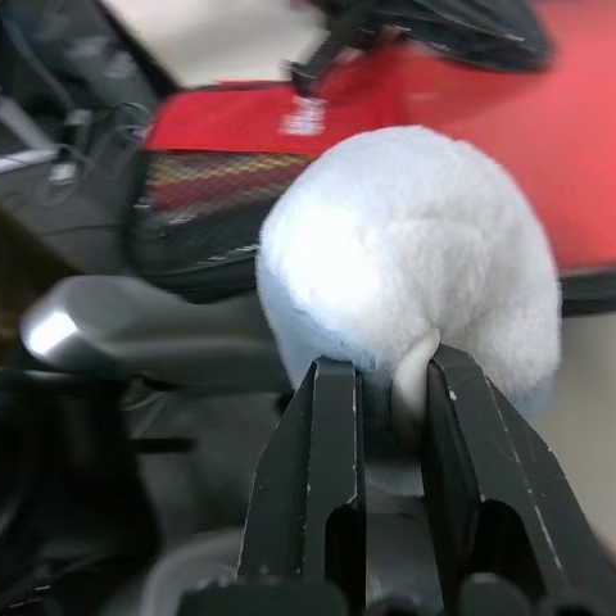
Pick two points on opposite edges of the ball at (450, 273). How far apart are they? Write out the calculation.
Actual span ≈ 6.1 cm
Edge pixels: (257, 273), (557, 273)
Span in the image = 557 - 257 = 300 px
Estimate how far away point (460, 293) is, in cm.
9.0
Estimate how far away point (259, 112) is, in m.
0.237
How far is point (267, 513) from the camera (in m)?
0.061
